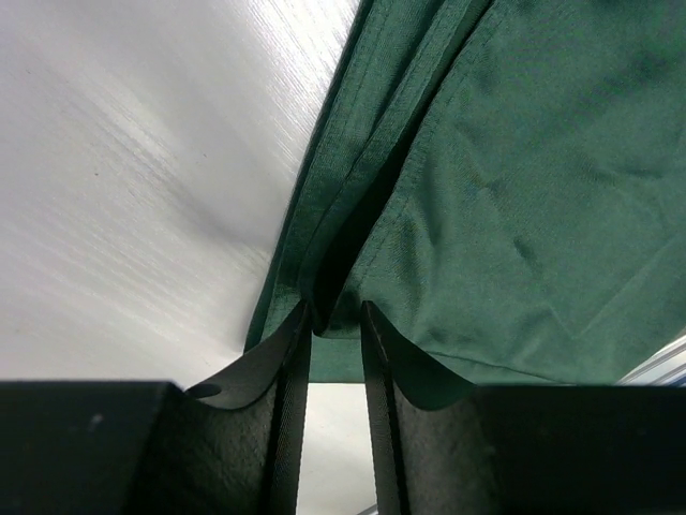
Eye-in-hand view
Guess how far the point at (130, 127) is from the lens.
Answer:
The camera is 12.1 cm from the point at (130, 127).
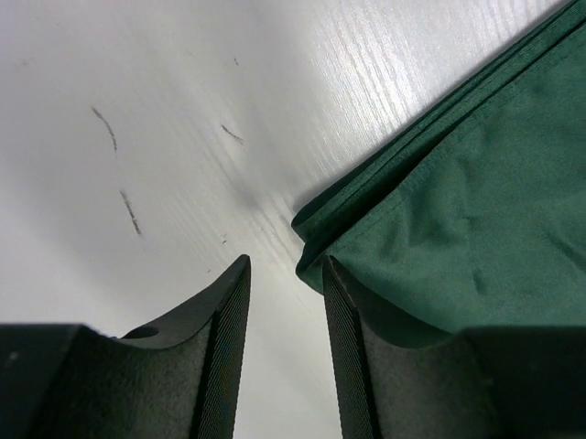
Guess how far the point at (16, 58) is from the lens.
Answer:
The camera is 14.1 cm from the point at (16, 58).
